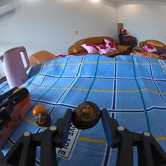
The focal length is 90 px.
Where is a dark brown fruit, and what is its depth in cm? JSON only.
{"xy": [86, 115], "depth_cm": 10.8}
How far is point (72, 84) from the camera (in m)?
0.32
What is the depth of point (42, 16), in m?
1.59
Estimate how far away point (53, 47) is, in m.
2.16
